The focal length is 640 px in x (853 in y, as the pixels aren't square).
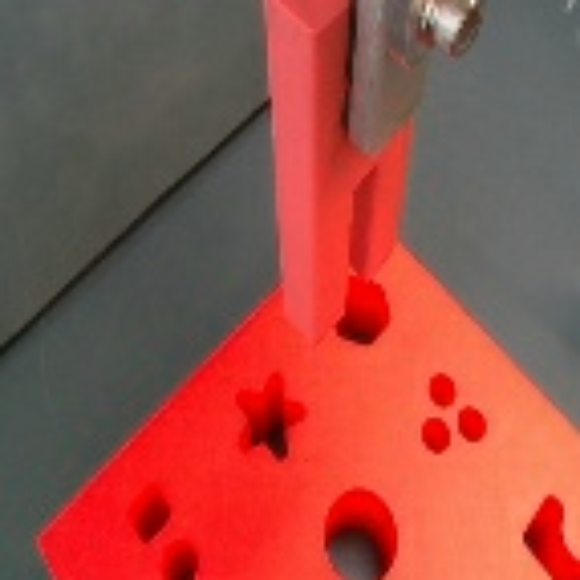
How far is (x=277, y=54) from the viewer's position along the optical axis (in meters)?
0.132

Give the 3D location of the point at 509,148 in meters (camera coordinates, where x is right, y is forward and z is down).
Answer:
(0.168, 0.477, -0.082)

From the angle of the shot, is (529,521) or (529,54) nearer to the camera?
(529,521)

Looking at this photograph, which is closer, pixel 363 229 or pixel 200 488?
pixel 363 229

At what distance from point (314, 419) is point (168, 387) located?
11.0 cm

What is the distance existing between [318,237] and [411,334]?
0.208 meters

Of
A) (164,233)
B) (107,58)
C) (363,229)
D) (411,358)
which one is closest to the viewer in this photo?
(363,229)

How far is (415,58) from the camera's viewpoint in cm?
11.7

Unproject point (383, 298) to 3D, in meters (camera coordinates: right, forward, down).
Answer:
(0.055, 0.373, 0.003)

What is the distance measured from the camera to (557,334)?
414 mm

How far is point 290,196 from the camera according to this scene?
16.0 centimetres

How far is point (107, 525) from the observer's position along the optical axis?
32.2 centimetres

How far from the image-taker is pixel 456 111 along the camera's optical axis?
49.2 centimetres

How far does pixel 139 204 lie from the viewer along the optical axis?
44.7cm

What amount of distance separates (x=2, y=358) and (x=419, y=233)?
28.6 centimetres

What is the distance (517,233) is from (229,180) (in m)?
0.210

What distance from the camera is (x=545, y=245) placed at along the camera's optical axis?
0.441 metres

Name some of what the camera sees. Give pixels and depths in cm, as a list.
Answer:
- flat red block [245, 517]: 32.2 cm
